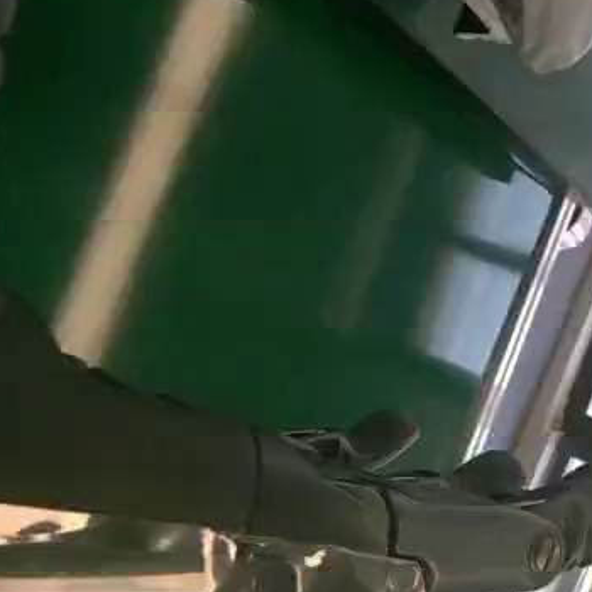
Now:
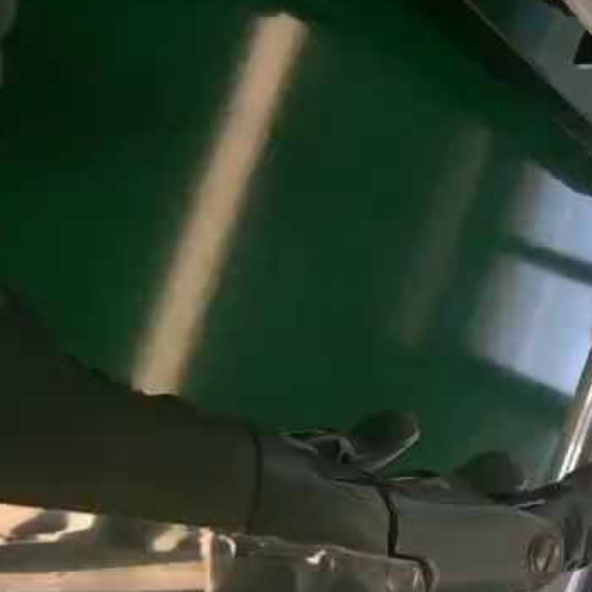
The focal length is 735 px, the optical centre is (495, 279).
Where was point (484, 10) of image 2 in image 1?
out of view
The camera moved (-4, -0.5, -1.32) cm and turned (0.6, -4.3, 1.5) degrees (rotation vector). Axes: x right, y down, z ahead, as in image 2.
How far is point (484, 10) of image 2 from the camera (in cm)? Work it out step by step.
Match in image 1: out of view, so can't triangulate
Estimated depth: about 38.4 cm
